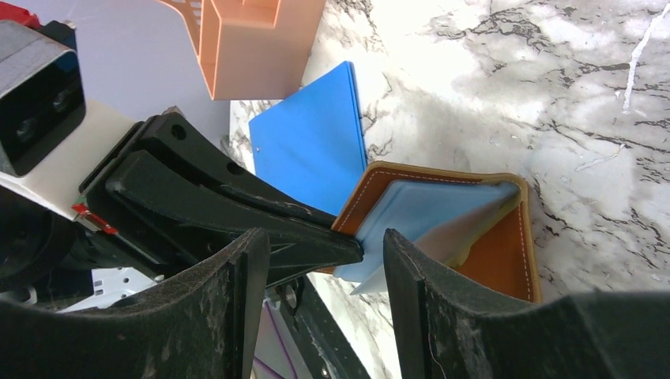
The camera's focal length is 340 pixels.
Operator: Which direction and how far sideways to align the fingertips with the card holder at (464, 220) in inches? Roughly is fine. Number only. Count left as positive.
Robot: -3
